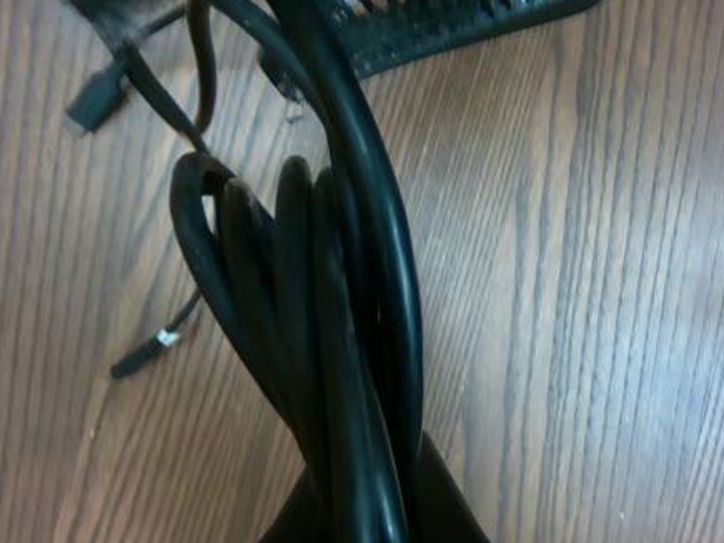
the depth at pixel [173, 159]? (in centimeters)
24.2 cm
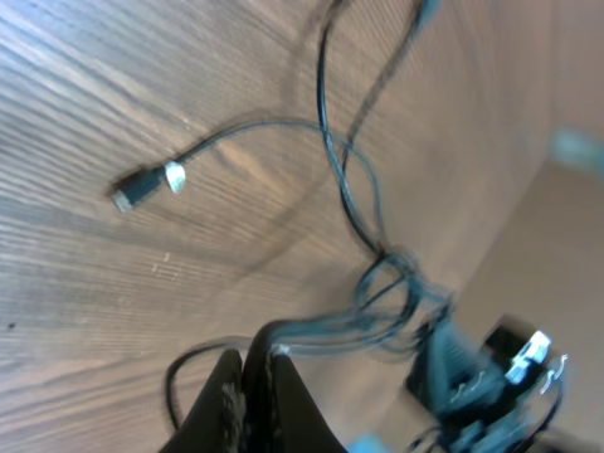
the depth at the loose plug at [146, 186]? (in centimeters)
22.1 cm
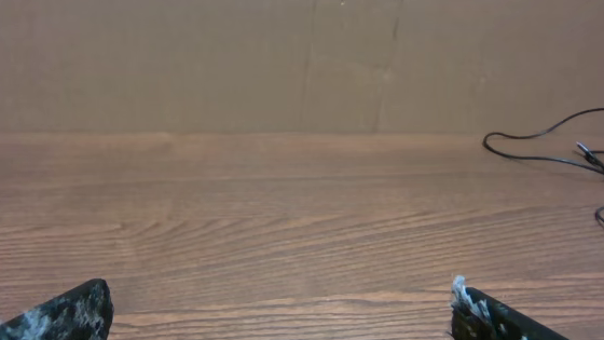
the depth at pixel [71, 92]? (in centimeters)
52.8 cm
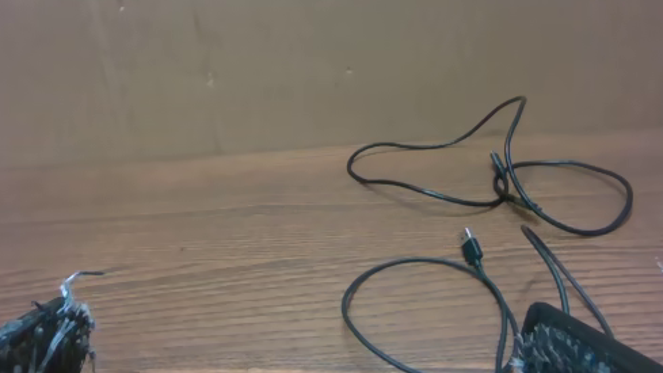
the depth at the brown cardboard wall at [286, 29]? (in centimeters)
55.9 cm
